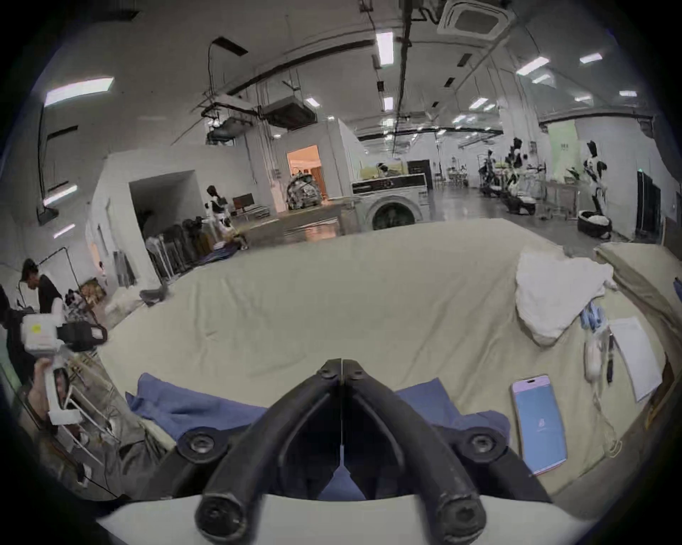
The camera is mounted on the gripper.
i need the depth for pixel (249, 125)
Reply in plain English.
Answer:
From the viewpoint of this photo, pixel (249, 125) is 463.8 centimeters away.
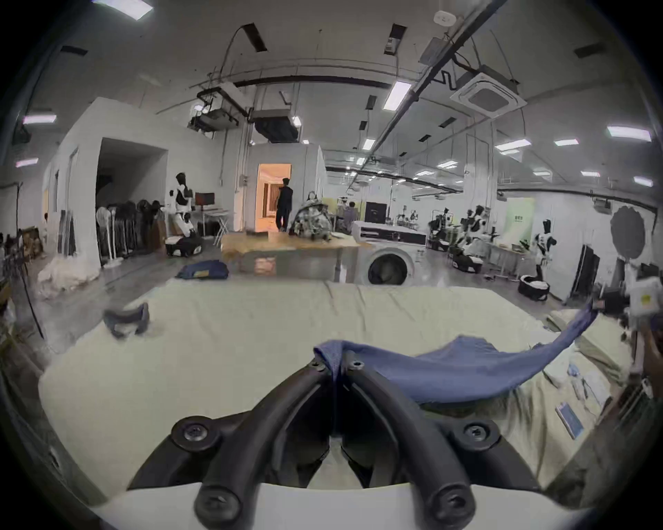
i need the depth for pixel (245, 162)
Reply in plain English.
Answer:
From the viewpoint of this photo, pixel (245, 162) is 539.9 centimeters away.
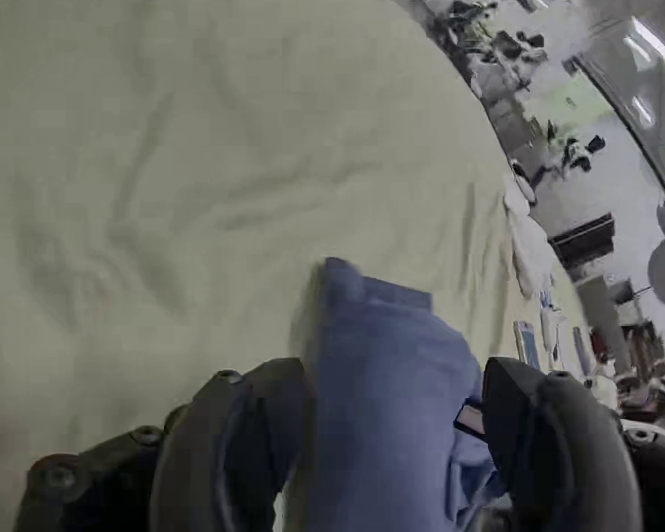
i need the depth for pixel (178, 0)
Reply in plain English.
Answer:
From the viewpoint of this photo, pixel (178, 0) is 18.2 centimeters away.
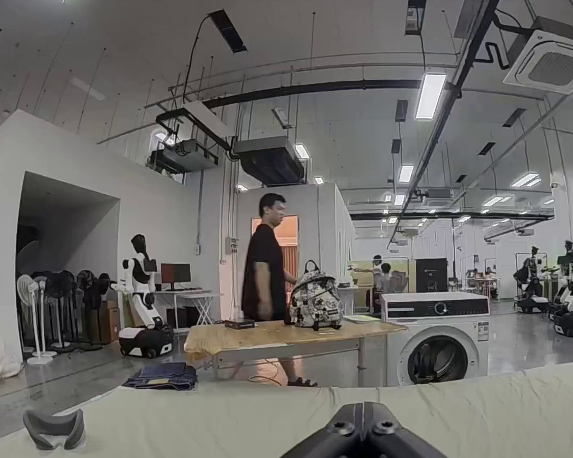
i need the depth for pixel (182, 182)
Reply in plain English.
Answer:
From the viewpoint of this photo, pixel (182, 182) is 683.5 centimeters away.
